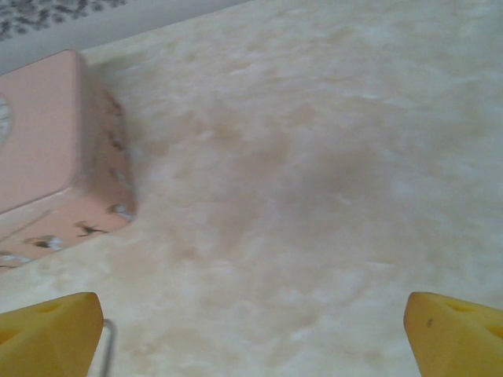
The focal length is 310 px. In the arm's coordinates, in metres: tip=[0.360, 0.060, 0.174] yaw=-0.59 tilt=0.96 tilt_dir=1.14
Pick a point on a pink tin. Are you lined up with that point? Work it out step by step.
Pink tin: pixel (67, 186)
Where the gripper would land if lowered vertically: (300, 336)
Error right in the picture ≈ -0.163 m
Error up in the picture ≈ 0.104 m
Picture right, in the arm's axes = (cos(yaw), sin(yaw)) = (cos(-0.59), sin(-0.59)) = (0.831, -0.556)
Picture up, in the arm's axes = (-sin(yaw), cos(yaw)) = (0.556, 0.831)
Move = error right × picture right + error up × picture up = -0.163 × (0.831, -0.556) + 0.104 × (0.556, 0.831) = (-0.078, 0.177) m
Target = tip + move = (0.360, 0.060) + (-0.078, 0.177) = (0.282, 0.237) m
Distance to move = √((-0.078)² + 0.177²) = 0.193 m
Lined up (within 0.02 m)? 0.193 ≥ 0.02, so no
